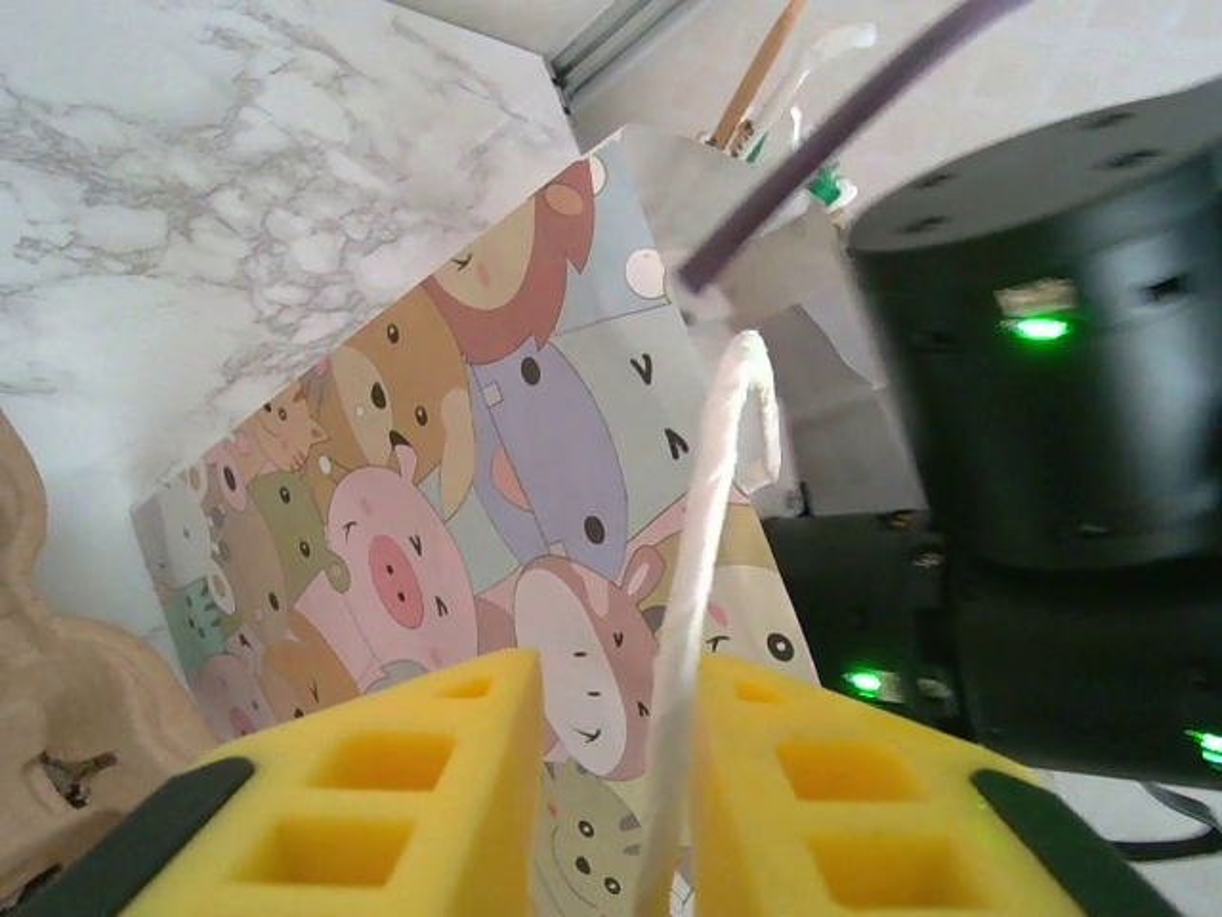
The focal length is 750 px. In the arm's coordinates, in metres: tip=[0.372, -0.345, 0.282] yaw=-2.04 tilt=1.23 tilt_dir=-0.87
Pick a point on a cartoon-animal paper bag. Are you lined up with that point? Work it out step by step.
Cartoon-animal paper bag: pixel (461, 491)
Where the gripper would land, going straight down: (64, 799)
Gap right in the image ≈ 0.011 m
Gap up in the image ≈ 0.051 m
Image right, in the arm's axes = (cos(yaw), sin(yaw)) = (cos(-2.04), sin(-2.04)) = (-0.452, -0.892)
Image up, in the arm's axes = (-sin(yaw), cos(yaw)) = (0.892, -0.452)
Move = gap right × image right + gap up × image up = 0.011 × (-0.452, -0.892) + 0.051 × (0.892, -0.452) = (0.041, -0.033) m
Target = tip + move = (0.372, -0.345) + (0.041, -0.033) = (0.413, -0.378) m
Length of the move = √(0.041² + (-0.033)²) = 0.053 m
Lined up (within 0.02 m)? 0.053 ≥ 0.02, so no
